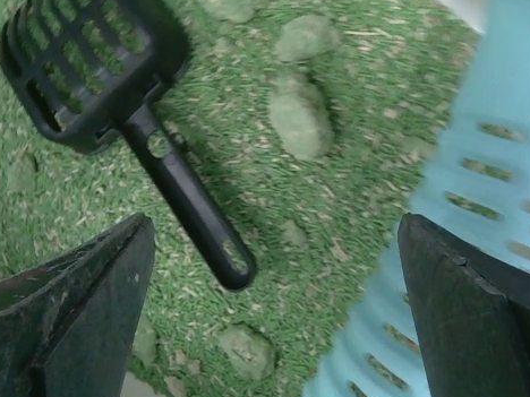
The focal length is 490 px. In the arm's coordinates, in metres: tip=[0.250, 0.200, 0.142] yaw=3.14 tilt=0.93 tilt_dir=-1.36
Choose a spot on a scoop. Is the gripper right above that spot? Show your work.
Scoop: pixel (92, 41)
Spot straight below the gripper: (341, 199)
Gap right in the picture: about -0.127 m
Gap up in the picture: about 0.084 m
Picture right, in the arm's axes = (cos(yaw), sin(yaw)) = (cos(3.14), sin(3.14)) = (-1.000, 0.002)
Picture up, in the arm's axes = (-sin(yaw), cos(yaw)) = (-0.002, -1.000)
Move = gap right * picture right + gap up * picture up = -0.127 * (-1.000, 0.002) + 0.084 * (-0.002, -1.000) = (0.127, -0.084) m
New position = tip + move = (0.250, 0.200) + (0.127, -0.084) = (0.377, 0.116) m
Length of the move = sqrt(0.127^2 + (-0.084)^2) = 0.152 m
Lined up (within 0.02 m)? 0.152 >= 0.02, so no
